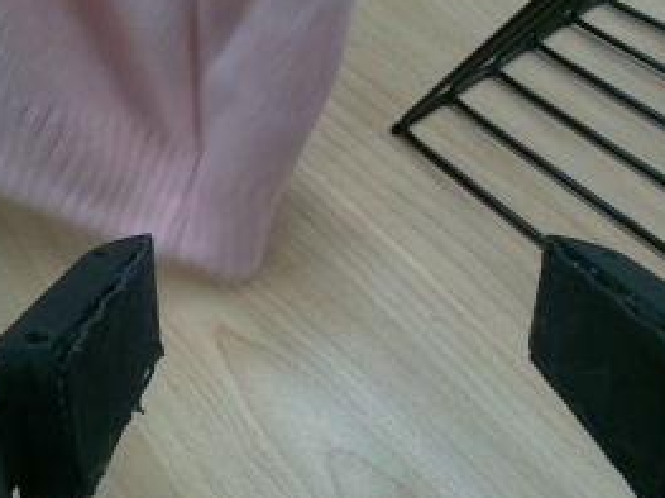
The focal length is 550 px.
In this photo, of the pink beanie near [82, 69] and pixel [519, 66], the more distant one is pixel [519, 66].
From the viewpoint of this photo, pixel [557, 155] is 244 millimeters away.
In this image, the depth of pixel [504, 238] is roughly 220 millimeters.
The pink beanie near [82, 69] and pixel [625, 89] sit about 242 millimeters from each other.
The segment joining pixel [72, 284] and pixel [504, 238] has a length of 178 millimeters.
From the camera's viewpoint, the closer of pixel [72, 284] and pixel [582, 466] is pixel [72, 284].
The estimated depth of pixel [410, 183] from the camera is 234 millimeters.
